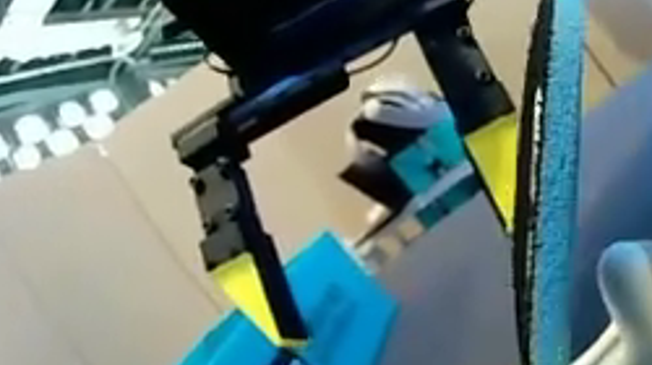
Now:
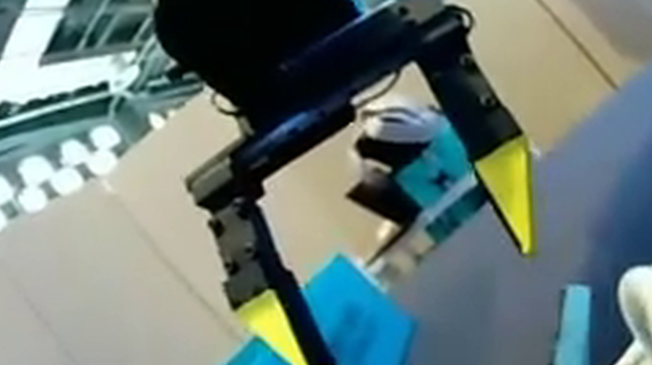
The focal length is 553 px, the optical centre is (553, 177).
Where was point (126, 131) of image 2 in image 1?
[125, 97]
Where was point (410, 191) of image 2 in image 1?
[404, 176]
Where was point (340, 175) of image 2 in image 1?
[333, 155]
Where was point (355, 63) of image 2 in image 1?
[352, 30]
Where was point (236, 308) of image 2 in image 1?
[211, 270]
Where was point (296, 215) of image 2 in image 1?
[288, 191]
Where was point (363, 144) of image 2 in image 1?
[360, 125]
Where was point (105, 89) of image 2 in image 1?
[107, 53]
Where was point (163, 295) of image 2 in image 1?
[149, 263]
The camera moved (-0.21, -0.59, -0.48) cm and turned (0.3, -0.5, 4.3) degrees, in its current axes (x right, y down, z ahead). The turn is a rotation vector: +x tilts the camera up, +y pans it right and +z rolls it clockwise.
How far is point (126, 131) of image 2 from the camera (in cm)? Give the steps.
Same point in image 1: (125, 97)
Lens distortion: too large to triangulate
Estimated depth ≈ 497.8 cm
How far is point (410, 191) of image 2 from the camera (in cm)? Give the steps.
Same point in image 1: (404, 176)
Lens distortion: small
Corrected for the turn = (404, 176) rotated by (-0.3, 0.5, -4.3) degrees = (410, 190)
Disparity in y = 190 − 191 = -1 px, too small to triangulate
Estimated depth ≈ 192.3 cm
